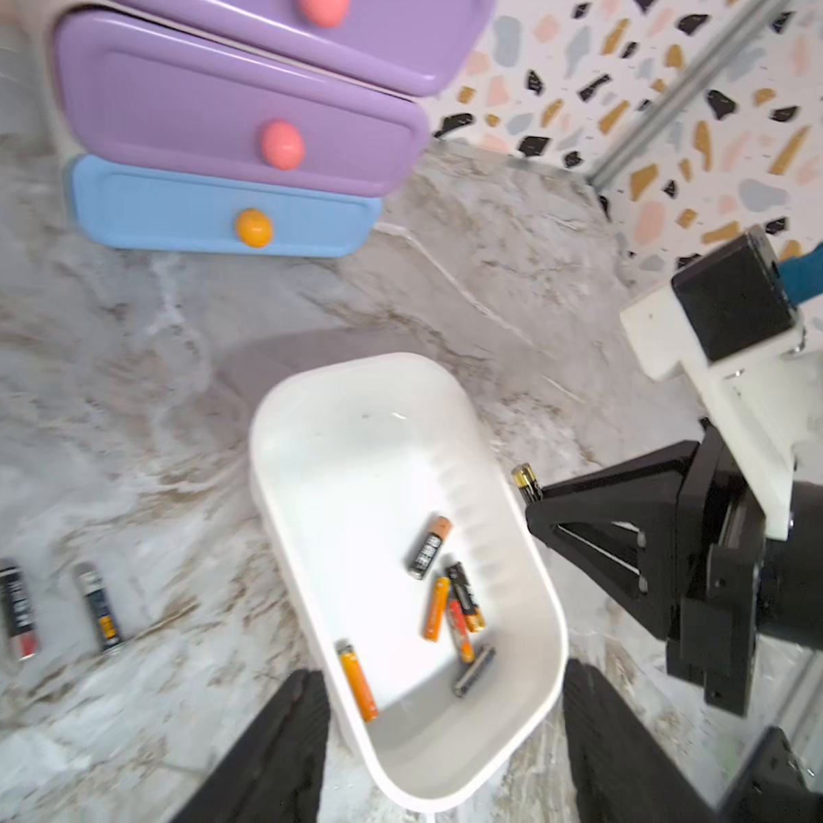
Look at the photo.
Does the end effector need a leftward or rightward shift to align with the black-and-silver battery @ (14,598)? left
You're trying to reach the grey battery @ (480,664). Move left or right? right
gripper pushed 3 in where it points... still short of the black-and-silver battery @ (14,598)? Return a boolean. true
Moving forward 9 in along where it's aimed, does the hand stay short of the grey battery @ (480,664)? Return a boolean. false
How much do the fingers need to go left or right to get in line with the orange battery @ (444,581)? 0.1 in left
tcp to the orange battery @ (444,581) along the approach axis, how far 7.9 in
